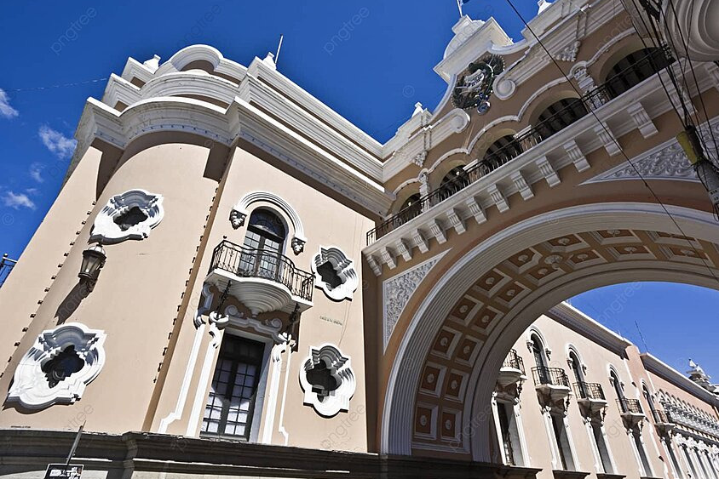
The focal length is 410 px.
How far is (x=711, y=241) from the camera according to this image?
6.37 metres

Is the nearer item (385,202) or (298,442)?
(298,442)

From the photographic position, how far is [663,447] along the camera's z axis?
68.4 ft

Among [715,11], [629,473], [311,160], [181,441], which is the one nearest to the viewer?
[715,11]

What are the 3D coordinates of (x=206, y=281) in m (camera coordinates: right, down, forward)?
(-3.27, 0.89, 8.96)

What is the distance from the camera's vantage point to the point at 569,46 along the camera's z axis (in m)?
10.4

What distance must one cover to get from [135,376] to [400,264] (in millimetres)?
7098

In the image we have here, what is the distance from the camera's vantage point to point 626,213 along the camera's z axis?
292 inches

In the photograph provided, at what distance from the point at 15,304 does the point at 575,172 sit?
37.7 feet

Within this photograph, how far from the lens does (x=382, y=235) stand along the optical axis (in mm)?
13502

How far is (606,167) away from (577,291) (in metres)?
4.34

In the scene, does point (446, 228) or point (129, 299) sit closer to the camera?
point (129, 299)

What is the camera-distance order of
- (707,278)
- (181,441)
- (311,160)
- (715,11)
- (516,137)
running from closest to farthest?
(715,11), (181,441), (707,278), (516,137), (311,160)

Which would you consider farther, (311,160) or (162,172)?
(311,160)

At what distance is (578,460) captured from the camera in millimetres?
15190

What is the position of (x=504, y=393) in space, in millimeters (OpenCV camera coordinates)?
(5048, 5346, 14308)

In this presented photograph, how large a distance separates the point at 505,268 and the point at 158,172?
29.3 ft

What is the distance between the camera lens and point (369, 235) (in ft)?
43.4

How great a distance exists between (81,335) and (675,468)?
28076 millimetres

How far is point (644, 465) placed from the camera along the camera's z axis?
1892 centimetres

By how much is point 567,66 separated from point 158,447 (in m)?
12.0

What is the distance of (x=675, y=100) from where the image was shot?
7.16 m

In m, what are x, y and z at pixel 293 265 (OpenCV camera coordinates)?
(-1.62, 0.62, 10.23)
